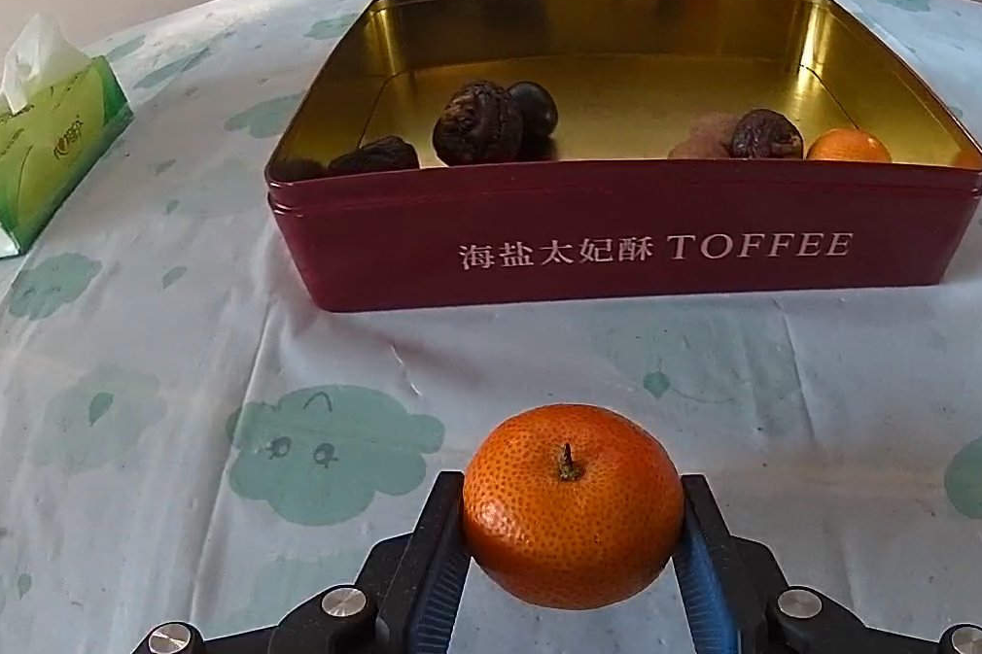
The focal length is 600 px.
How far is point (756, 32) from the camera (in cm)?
28.6
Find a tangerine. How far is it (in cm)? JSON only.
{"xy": [574, 497], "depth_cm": 9.7}
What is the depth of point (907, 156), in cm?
21.4
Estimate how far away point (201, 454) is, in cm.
15.4
